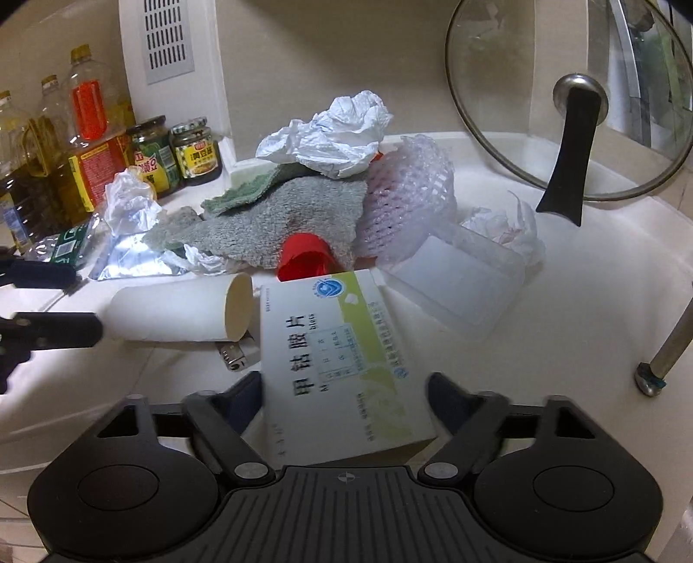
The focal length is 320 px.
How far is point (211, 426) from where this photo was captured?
2.87 inches

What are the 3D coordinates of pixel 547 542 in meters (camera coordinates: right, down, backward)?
(0.032, 0.039, -0.033)

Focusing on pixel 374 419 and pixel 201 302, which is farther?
pixel 201 302

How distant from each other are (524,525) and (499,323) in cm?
18.2

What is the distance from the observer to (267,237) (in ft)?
0.754

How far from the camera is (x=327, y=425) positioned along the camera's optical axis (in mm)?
117

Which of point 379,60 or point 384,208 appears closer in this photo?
point 384,208

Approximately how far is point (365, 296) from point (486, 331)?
8.8cm

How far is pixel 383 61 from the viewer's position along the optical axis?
299 mm

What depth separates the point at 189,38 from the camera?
13.70 inches

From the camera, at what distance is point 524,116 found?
0.413 m

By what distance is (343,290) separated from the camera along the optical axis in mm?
177

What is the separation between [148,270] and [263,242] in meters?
0.129

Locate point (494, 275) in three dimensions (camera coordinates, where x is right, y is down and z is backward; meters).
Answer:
(0.102, -0.015, -0.203)

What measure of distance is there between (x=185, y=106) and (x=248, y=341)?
45.4cm

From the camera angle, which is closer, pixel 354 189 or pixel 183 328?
pixel 183 328

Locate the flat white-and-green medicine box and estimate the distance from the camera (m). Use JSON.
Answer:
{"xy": [333, 354], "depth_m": 0.144}

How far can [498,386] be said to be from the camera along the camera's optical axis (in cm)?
16.6
